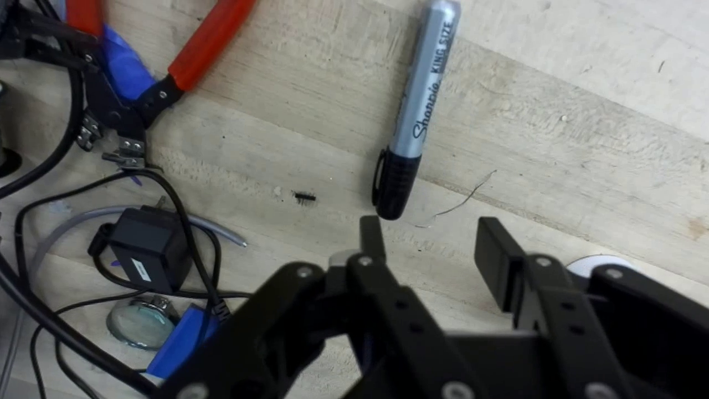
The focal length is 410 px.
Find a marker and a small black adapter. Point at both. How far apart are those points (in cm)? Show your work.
Marker: pixel (400, 158), depth ≈ 25.6 cm
Small black adapter: pixel (146, 240), depth ≈ 26.9 cm
Gap across the image ≈ 17.4 cm
Depth gap = 26.9 - 25.6 = 1.3 cm
Total distance = √(gap across the image² + depth gap²) = √(17.4² + 1.3²) = 17.4 cm
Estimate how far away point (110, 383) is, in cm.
42.9
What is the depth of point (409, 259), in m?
0.317
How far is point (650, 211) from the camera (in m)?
0.281
